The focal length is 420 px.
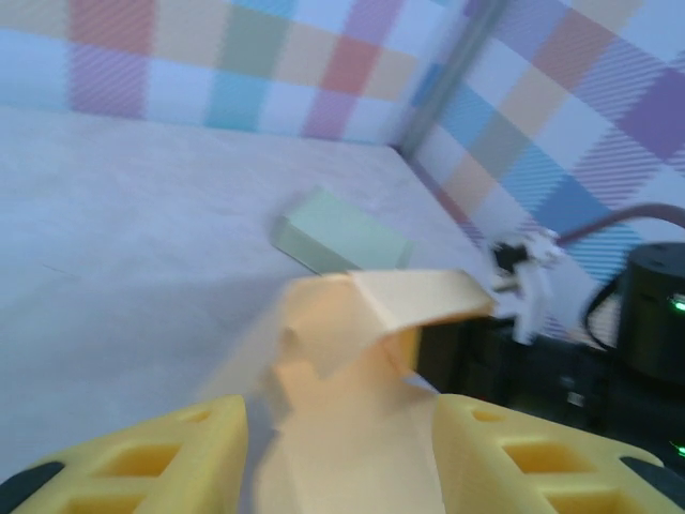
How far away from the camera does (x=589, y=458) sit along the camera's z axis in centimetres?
6.3

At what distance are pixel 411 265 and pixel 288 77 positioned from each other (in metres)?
0.344

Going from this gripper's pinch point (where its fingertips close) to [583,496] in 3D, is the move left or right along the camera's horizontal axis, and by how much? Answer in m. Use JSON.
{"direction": "right", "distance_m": 0.033}

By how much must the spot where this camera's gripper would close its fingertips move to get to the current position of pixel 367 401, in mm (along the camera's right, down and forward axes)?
(23, 73, 225)

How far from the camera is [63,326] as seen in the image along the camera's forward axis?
0.334 m

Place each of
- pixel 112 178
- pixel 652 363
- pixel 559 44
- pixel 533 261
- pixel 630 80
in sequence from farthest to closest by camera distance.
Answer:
pixel 559 44, pixel 630 80, pixel 112 178, pixel 533 261, pixel 652 363

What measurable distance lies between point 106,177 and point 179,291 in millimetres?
173

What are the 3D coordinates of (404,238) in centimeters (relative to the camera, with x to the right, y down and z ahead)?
(8.8, -2.6, 54.9)

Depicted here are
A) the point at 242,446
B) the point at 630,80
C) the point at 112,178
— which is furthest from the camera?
the point at 630,80

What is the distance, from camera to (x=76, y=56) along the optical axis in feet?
1.612

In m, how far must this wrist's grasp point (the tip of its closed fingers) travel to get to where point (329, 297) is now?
0.124

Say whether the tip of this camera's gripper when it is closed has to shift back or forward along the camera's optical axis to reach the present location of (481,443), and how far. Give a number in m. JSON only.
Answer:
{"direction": "back", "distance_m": 0.025}

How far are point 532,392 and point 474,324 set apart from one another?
56 mm

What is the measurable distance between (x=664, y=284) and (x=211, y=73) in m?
0.574

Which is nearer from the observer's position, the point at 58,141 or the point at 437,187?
the point at 58,141

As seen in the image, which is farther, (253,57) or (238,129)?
(238,129)

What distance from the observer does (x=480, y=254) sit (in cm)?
69.6

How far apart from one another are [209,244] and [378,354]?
0.745 ft

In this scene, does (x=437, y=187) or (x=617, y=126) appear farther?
(x=437, y=187)

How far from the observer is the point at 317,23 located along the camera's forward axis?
0.604m

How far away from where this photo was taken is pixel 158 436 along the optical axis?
0.234ft

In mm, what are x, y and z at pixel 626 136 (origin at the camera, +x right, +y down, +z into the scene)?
(409, -172, 586)

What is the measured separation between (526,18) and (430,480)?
0.713 m

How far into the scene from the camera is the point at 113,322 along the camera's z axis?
1.159 ft

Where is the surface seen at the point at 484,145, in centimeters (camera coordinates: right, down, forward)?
(27.0, -20.7, 76.5)

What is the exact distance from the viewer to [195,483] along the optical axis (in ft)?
0.203

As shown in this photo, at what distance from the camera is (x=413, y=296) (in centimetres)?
24.1
